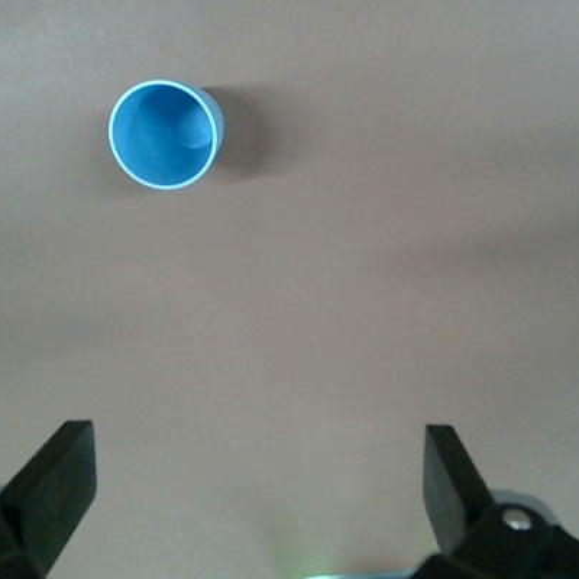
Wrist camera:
Query: In the image from the wrist camera, what shift lines the gripper up on the upright sky-blue cup (mm)? Just the number. Count right and up as positive.
Result: -108, 109
Query: How far to go forward till I'm level with the upright sky-blue cup (mm)? Just the number.
Result: 348
